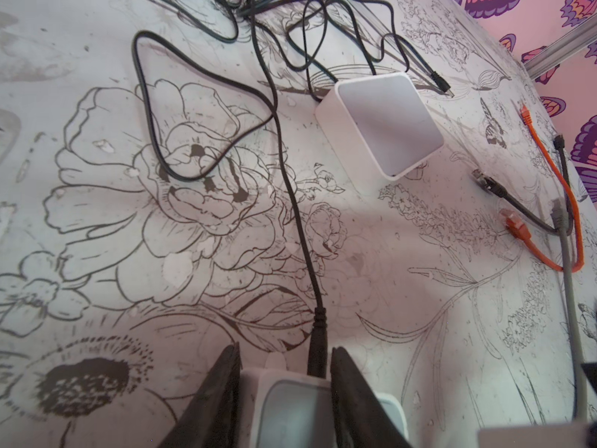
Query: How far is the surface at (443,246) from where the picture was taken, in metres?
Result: about 0.20 metres
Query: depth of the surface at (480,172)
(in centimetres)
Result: about 27 centimetres
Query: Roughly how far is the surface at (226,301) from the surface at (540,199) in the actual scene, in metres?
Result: about 0.45 metres
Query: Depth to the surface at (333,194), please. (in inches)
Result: about 6 inches
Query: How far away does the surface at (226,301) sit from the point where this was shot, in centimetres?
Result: about 11 centimetres
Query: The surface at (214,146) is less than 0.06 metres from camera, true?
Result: no
